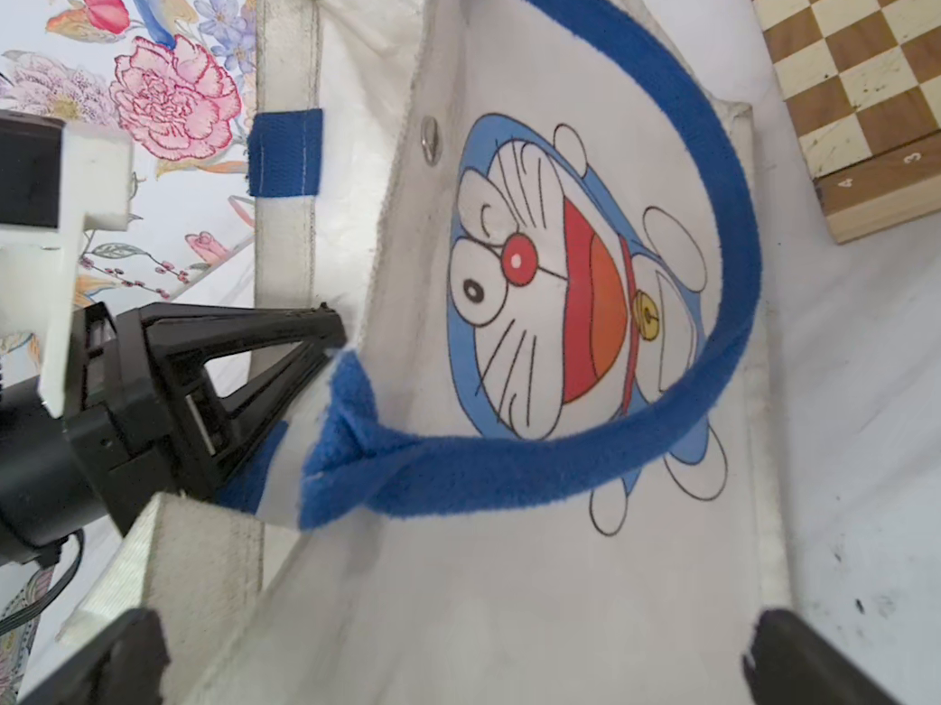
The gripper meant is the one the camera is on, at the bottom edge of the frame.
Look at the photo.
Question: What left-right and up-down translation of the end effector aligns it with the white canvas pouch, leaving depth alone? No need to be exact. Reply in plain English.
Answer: Needs 3 centimetres to the right and 1 centimetre up to point at the white canvas pouch.

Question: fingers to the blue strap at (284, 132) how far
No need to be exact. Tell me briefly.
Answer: Looks like 24 centimetres.

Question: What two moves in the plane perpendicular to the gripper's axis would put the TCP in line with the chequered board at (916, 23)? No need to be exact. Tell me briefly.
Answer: Move 21 centimetres to the right and 7 centimetres up.

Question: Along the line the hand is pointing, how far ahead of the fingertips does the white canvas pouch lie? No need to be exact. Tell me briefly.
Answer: 12 centimetres ahead.

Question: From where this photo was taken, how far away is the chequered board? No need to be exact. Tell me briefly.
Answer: Estimated at 28 centimetres.

